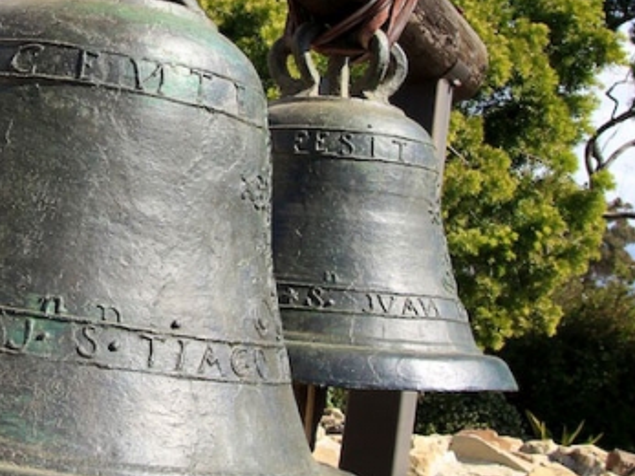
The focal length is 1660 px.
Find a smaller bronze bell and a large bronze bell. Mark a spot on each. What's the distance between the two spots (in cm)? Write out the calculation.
Smaller bronze bell: pixel (363, 235), depth ≈ 239.1 cm
Large bronze bell: pixel (66, 290), depth ≈ 150.6 cm
Difference across the image ≈ 41.6 cm
Depth difference = 239.1 - 150.6 = 88.5 cm
Straight-line distance = √(difference across the image² + depth difference²) = √(41.6² + 88.5²) = 97.8 cm
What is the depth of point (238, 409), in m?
1.532
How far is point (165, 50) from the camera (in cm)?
159.5
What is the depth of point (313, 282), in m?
2.338
